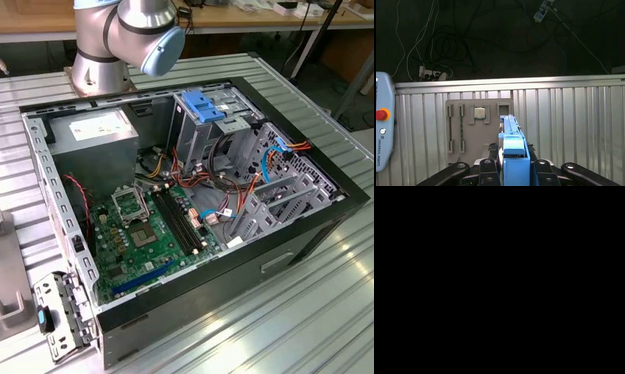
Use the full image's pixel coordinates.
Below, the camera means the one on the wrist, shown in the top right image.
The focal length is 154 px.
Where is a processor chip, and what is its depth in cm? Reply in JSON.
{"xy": [479, 112], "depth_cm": 46.4}
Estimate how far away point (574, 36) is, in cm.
130.6
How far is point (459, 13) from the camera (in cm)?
127.8
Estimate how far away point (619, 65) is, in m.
1.318
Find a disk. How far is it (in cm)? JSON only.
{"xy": [511, 141], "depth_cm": 12.8}
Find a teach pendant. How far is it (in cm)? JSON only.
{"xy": [382, 128], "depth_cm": 44.3}
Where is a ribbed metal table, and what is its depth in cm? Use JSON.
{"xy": [563, 116], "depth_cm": 49.1}
